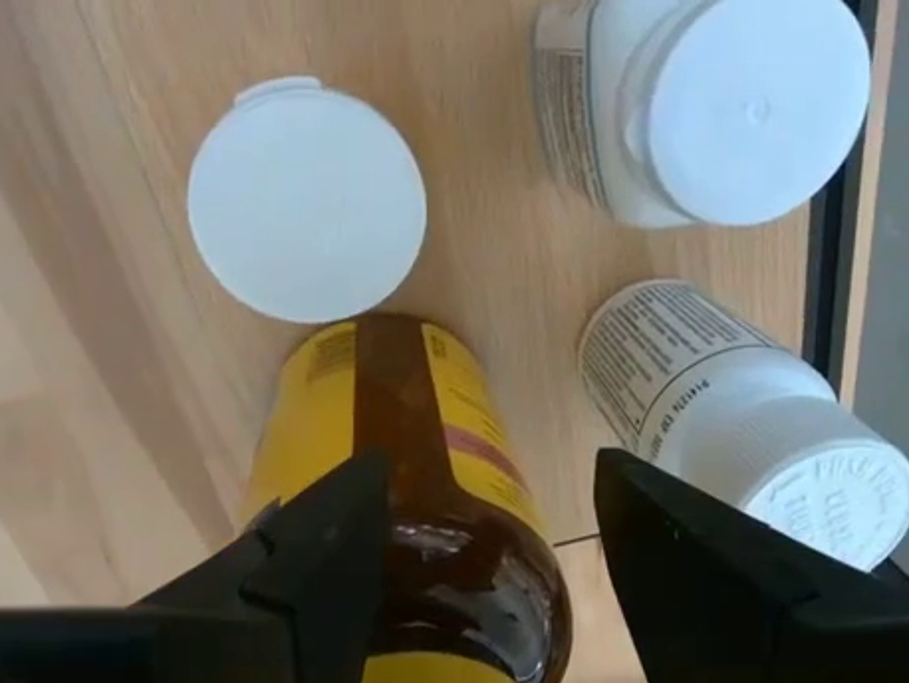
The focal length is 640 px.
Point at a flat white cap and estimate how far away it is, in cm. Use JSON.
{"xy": [306, 197], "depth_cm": 12.0}
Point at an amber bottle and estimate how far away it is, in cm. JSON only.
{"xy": [405, 457], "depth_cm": 12.8}
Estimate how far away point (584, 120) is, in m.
0.144
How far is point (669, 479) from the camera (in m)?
0.091
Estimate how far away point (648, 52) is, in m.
0.115
